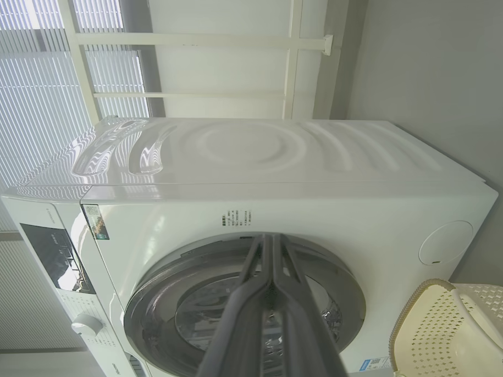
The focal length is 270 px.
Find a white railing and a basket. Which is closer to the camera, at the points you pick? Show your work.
White railing: pixel (293, 43), depth ≈ 114.0 cm
Basket: pixel (461, 347), depth ≈ 58.0 cm
Comparison: 58.0 < 114.0
Closer: basket
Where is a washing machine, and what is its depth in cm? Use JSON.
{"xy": [141, 212], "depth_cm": 41.1}
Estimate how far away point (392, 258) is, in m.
0.523
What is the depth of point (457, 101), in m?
0.580
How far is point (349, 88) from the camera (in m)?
1.133
